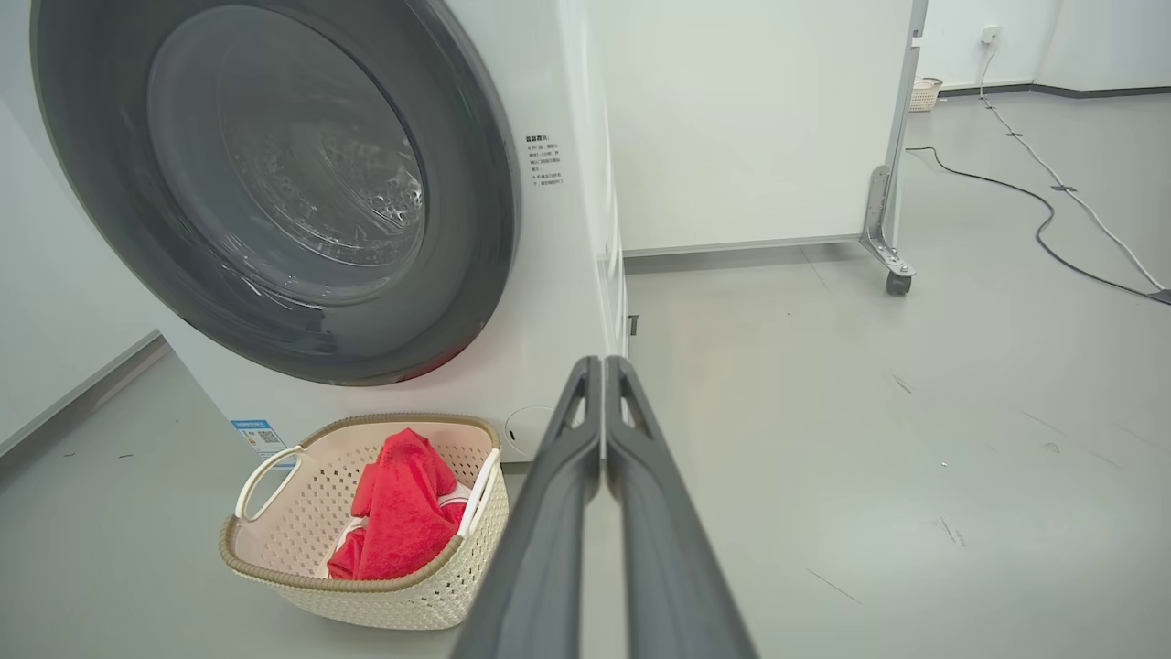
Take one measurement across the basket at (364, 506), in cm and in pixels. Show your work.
Actual size ≈ 24.4 cm
Opposite edges: (362, 624), (366, 416)
Size in the image = √((366 − 362)² + (624 − 416)²) = 208 px
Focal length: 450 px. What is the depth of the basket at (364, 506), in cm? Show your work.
Depth = focal length × actual size ÷ size in the image = 450 × 24.4 ÷ 208 = 52.8 cm
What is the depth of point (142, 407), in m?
0.94
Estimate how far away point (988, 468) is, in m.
0.54
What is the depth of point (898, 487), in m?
0.54
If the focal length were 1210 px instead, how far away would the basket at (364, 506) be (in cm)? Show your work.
Depth = focal length × actual size ÷ size in the image = 1210 × 24.4 ÷ 208 = 141.9 cm
